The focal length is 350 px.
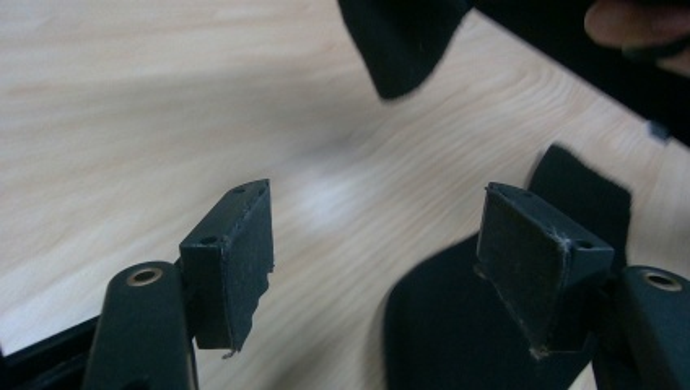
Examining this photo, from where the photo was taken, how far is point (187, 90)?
208mm

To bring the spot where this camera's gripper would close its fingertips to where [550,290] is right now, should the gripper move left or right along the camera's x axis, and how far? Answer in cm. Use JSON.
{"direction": "right", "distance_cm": 3.1}

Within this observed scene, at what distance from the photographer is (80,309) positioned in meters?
0.119

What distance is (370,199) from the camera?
0.642ft

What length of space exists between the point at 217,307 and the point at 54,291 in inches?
3.59

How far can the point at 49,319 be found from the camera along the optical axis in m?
0.114

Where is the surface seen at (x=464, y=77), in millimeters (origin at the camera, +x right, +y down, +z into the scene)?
(116, -116, 344)

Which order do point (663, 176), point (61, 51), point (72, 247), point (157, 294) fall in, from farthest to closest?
point (663, 176) > point (61, 51) > point (72, 247) > point (157, 294)

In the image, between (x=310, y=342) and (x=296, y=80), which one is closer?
(x=310, y=342)

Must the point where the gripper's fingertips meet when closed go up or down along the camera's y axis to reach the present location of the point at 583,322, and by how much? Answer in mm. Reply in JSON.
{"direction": "down", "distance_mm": 17}

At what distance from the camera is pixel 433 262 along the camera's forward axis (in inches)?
7.07

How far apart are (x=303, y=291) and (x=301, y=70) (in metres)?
0.175

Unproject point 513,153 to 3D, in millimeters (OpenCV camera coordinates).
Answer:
(132, -33, 276)

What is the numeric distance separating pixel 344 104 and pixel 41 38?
18.0 cm

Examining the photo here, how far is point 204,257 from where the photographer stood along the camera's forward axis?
0.067 metres

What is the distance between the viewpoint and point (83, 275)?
12.6 centimetres

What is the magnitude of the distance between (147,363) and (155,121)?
0.166 metres

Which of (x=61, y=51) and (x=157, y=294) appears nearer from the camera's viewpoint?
(x=157, y=294)

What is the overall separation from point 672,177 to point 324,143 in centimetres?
35.8

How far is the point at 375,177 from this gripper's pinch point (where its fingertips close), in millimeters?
97

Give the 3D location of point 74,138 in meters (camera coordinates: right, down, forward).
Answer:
(-0.126, -0.026, 0.162)

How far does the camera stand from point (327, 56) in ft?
0.939

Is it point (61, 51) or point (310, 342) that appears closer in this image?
point (310, 342)

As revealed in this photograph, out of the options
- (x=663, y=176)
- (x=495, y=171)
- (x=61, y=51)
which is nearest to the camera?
(x=61, y=51)

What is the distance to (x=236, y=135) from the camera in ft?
0.642

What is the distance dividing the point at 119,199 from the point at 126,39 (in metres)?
0.131

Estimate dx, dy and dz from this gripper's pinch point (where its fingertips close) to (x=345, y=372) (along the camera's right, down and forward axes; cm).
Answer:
(-0.9, 5.9, 1.8)
